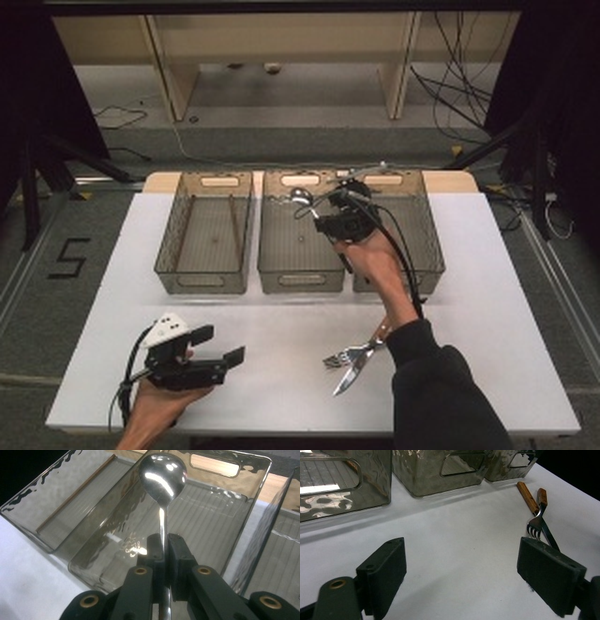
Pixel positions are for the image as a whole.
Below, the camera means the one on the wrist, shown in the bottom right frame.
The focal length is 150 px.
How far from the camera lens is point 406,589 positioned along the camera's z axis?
134mm

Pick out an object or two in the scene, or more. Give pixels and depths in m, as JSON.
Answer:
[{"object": "knife", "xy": [549, 536], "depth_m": 0.244}, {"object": "fork", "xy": [534, 525], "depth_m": 0.250}]

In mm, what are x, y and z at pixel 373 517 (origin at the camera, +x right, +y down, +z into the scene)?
(-88, -21, 175)

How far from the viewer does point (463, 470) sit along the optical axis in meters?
0.239

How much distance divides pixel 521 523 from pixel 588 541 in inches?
5.44

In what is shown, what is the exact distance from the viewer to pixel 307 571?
0.121m

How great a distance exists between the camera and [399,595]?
0.425 ft

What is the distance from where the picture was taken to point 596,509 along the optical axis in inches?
15.60

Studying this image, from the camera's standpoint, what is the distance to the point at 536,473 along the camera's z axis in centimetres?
43.9

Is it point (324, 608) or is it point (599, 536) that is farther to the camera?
point (599, 536)

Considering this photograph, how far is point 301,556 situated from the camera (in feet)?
0.418

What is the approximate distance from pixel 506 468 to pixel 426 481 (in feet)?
0.627

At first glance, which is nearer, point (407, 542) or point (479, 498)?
point (407, 542)

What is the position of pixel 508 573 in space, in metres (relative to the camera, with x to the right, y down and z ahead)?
(0.068, 0.044, 0.177)

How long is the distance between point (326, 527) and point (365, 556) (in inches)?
1.99

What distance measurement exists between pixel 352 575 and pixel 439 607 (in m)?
0.079

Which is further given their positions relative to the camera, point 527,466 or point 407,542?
point 527,466

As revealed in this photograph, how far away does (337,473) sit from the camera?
0.200 metres
